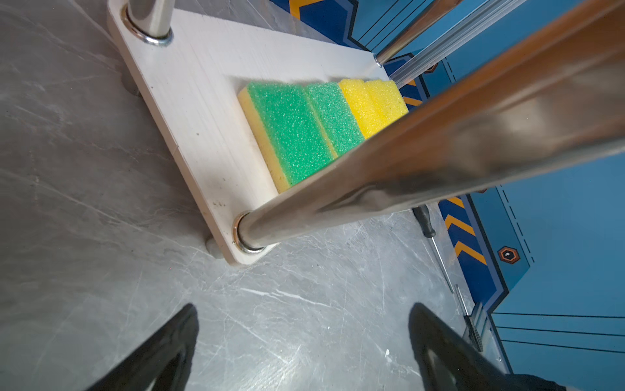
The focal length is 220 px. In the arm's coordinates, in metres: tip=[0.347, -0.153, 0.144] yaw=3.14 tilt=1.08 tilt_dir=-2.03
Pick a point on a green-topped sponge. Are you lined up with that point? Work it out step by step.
Green-topped sponge: pixel (285, 125)
Where the gripper would land if it went straight down: (201, 313)
Offset right in the picture ≈ 0.018 m
Offset up in the picture ≈ 0.139 m
Picture right, in the arm's axes = (cos(yaw), sin(yaw)) = (cos(3.14), sin(3.14)) = (-1.000, 0.002)
Picture up, in the arm's axes = (-sin(yaw), cos(yaw)) = (-0.002, -1.000)
Move = offset right × picture right + offset up × picture up = 0.018 × (-1.000, 0.002) + 0.139 × (-0.002, -1.000) = (-0.018, -0.139) m
Goal = tip + move = (0.347, -0.153) + (-0.018, -0.139) = (0.329, -0.292) m
Distance to move = √((-0.018)² + (-0.139)²) = 0.140 m
Lined up (within 0.02 m)? 0.140 ≥ 0.02, so no
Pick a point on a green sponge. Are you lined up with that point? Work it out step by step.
Green sponge: pixel (326, 98)
Where the gripper would land if it went straight down: (201, 313)
Offset right in the picture ≈ 0.072 m
Offset up in the picture ≈ 0.206 m
Picture right, in the arm's axes = (cos(yaw), sin(yaw)) = (cos(3.14), sin(3.14)) = (-1.000, 0.002)
Picture up, in the arm's axes = (-sin(yaw), cos(yaw)) = (-0.002, -1.000)
Move = offset right × picture right + offset up × picture up = 0.072 × (-1.000, 0.002) + 0.206 × (-0.002, -1.000) = (-0.072, -0.206) m
Goal = tip + move = (0.347, -0.153) + (-0.072, -0.206) = (0.275, -0.359) m
Distance to move = √((-0.072)² + (-0.206)²) = 0.218 m
Lined up (within 0.02 m)? 0.218 ≥ 0.02, so no
